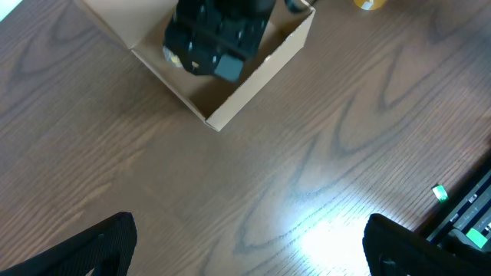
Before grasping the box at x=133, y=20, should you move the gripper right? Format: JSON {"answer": false}
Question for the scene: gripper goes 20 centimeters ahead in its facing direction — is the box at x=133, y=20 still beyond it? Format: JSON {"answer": true}
